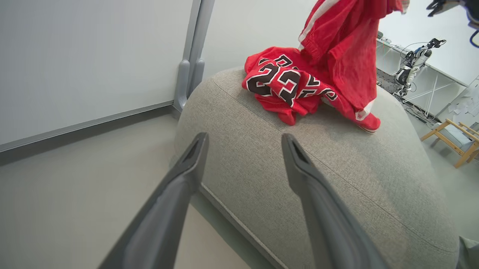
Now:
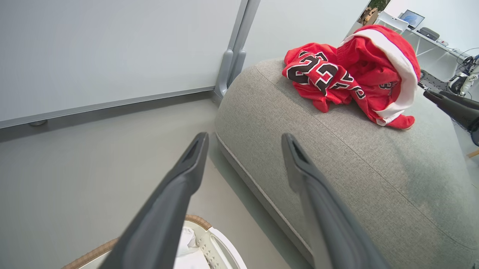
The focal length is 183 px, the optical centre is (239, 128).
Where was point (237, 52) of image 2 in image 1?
[194, 62]
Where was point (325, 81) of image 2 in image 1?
[289, 90]
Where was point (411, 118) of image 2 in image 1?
[377, 118]
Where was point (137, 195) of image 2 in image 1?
[85, 246]
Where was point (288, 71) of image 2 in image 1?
[248, 82]
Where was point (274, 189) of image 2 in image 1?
[248, 214]
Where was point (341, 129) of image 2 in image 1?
[310, 143]
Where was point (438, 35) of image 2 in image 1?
[381, 34]
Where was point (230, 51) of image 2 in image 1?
[186, 62]
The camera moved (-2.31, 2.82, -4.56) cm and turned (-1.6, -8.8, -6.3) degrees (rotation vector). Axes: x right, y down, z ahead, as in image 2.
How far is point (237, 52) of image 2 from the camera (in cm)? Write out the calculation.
In image 1: (194, 62)
Lens distortion: small
With the camera's turn undone = (194, 62) rotated by (1.6, 8.8, 6.3) degrees = (230, 55)
Disparity in x = 230 - 237 = -7 px, too small to triangulate
Depth: about 69.7 cm
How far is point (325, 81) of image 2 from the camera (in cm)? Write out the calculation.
In image 1: (289, 90)
Lens distortion: small
With the camera's turn undone = (289, 90) rotated by (1.6, 8.8, 6.3) degrees = (326, 90)
Disparity in y = 90 - 81 = 9 px, too small to triangulate
Depth: about 30.3 cm
